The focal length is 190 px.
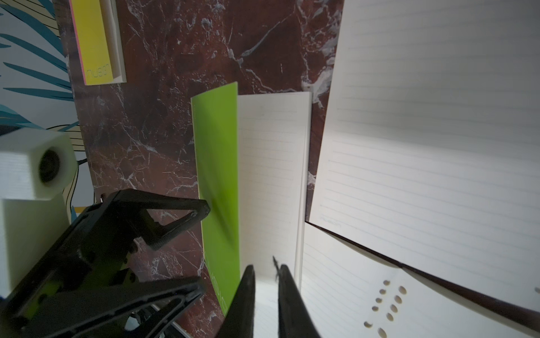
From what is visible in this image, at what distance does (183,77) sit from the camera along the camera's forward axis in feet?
0.781

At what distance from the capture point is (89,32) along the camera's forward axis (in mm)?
320

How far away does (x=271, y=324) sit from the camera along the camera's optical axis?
242mm

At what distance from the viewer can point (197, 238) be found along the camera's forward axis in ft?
0.954

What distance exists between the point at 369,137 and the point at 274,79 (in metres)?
0.096

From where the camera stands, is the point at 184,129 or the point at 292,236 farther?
the point at 184,129

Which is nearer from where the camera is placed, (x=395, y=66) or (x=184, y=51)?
(x=395, y=66)

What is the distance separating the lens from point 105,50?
30.2 centimetres

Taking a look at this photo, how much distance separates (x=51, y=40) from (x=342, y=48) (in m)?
0.652

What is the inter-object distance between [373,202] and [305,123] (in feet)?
0.273

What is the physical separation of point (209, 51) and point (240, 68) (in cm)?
4.8

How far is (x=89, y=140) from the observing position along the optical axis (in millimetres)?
435

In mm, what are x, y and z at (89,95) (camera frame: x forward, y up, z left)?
(388, 137, 362)

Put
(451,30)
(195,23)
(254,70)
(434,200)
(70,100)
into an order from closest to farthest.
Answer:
(451,30) < (434,200) < (254,70) < (195,23) < (70,100)

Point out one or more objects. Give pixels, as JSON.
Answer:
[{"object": "green cover", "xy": [218, 164]}]

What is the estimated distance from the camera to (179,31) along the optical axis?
0.745ft

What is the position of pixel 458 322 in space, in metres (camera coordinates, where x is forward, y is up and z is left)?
(0.138, -0.106, -0.141)

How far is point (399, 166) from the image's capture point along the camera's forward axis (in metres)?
0.139
